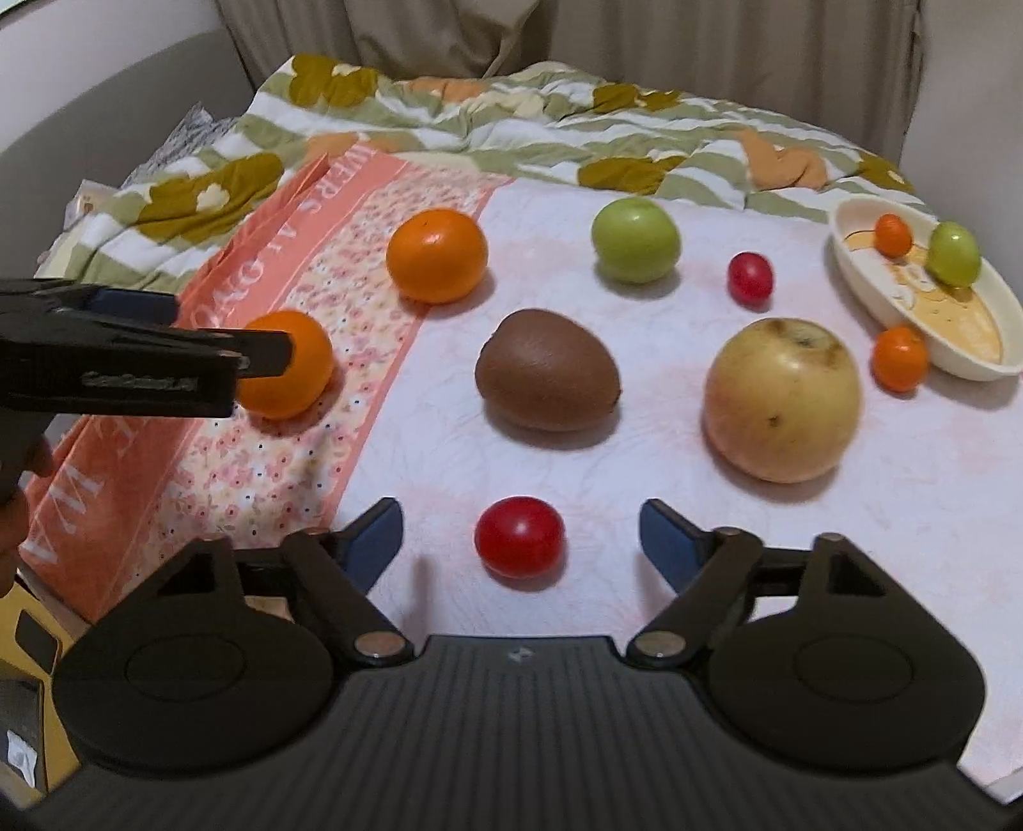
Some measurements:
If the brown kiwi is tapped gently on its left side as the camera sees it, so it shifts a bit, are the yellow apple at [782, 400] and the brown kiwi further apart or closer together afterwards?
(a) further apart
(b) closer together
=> b
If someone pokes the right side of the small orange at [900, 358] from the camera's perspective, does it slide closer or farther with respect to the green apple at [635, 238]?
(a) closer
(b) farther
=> a
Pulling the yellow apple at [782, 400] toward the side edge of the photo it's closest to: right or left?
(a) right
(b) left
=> a
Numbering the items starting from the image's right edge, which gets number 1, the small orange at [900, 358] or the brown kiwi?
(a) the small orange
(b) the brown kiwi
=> a
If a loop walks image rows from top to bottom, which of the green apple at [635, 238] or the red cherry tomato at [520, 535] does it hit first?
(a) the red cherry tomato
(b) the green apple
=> b
